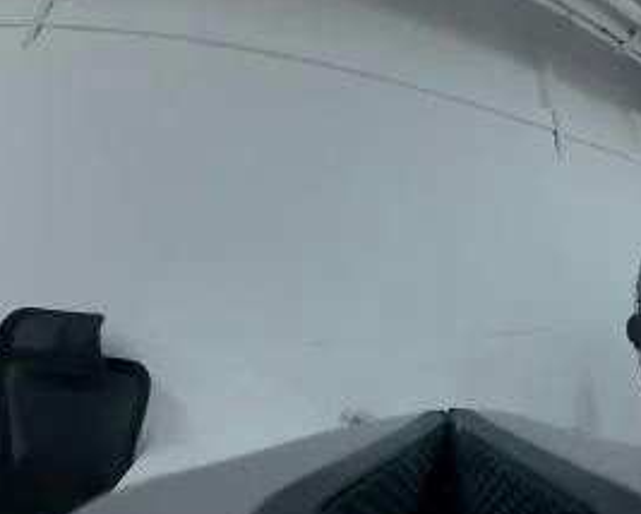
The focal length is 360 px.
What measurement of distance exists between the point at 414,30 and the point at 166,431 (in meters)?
1.958

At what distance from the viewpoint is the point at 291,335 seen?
1223mm

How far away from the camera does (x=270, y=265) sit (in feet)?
4.118

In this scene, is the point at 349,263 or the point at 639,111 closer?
the point at 349,263

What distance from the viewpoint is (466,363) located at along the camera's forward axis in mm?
1313

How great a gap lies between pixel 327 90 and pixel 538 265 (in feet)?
4.037

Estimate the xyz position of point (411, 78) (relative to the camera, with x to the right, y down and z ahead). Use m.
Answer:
(0.379, -0.830, 1.528)

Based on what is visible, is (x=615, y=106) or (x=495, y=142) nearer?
(x=495, y=142)

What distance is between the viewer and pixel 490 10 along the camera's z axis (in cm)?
177.8

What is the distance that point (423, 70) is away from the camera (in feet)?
5.090

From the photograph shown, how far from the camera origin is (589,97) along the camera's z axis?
1821 millimetres

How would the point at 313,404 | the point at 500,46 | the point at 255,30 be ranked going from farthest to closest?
the point at 500,46, the point at 255,30, the point at 313,404

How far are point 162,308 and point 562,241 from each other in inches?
68.35

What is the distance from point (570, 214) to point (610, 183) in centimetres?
52.5

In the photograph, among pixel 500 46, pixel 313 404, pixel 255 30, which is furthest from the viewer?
pixel 500 46

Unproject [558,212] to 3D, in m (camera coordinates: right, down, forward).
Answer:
(1.187, -0.225, 1.555)

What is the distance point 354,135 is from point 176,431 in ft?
3.919

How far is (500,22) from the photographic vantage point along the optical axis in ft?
5.804

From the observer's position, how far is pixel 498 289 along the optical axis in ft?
4.593

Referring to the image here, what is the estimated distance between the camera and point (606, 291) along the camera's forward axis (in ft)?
5.014

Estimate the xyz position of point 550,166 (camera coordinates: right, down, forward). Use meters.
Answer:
(1.191, -0.487, 1.608)

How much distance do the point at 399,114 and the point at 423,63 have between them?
35.7cm

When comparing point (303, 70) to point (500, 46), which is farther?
point (500, 46)
